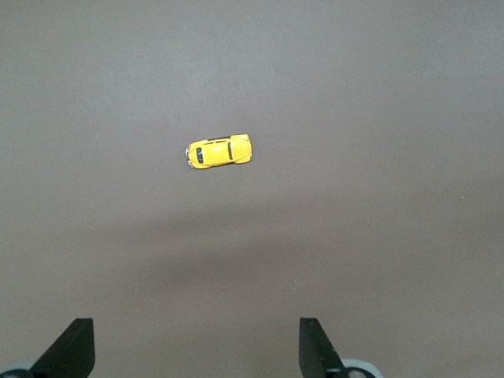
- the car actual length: 0.11 m.
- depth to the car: 0.57 m.
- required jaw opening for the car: 0.04 m.
